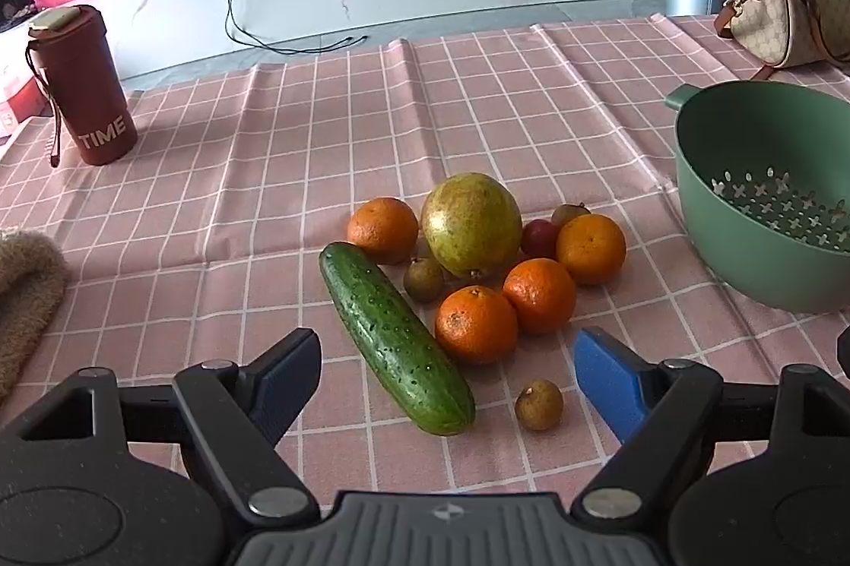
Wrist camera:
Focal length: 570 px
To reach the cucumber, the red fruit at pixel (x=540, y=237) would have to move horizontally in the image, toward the left.
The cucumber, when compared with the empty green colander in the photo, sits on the left.
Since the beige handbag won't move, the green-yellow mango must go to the right in the image to meet it.
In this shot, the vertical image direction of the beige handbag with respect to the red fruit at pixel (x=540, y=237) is up.
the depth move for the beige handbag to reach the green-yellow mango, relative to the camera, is closer
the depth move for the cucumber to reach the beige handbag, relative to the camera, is farther
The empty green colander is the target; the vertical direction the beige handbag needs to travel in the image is down.
